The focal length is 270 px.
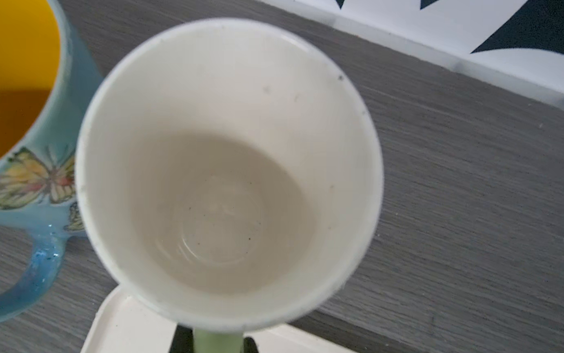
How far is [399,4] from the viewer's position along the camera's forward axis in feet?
0.882

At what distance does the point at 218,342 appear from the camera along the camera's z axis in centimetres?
7.0

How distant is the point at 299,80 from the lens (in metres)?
0.090

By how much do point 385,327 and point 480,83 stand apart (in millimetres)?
205

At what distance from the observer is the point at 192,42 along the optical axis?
0.080m

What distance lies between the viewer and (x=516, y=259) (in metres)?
0.231

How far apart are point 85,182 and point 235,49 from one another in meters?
0.057

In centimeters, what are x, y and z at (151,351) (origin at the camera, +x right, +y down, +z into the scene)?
(-8.2, 10.3, 15.6)

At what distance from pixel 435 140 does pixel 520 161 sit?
6.7 cm

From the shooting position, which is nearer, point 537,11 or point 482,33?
point 537,11

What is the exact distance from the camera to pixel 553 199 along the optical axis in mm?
252

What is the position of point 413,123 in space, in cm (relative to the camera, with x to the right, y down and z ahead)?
(10.1, -3.9, 24.7)

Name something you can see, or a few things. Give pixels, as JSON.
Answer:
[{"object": "green mug", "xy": [229, 167]}]

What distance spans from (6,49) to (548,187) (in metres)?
0.361

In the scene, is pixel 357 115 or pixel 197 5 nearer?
pixel 357 115

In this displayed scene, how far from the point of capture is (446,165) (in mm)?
242

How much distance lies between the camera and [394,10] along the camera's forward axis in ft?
0.898

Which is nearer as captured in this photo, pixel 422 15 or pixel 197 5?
pixel 197 5
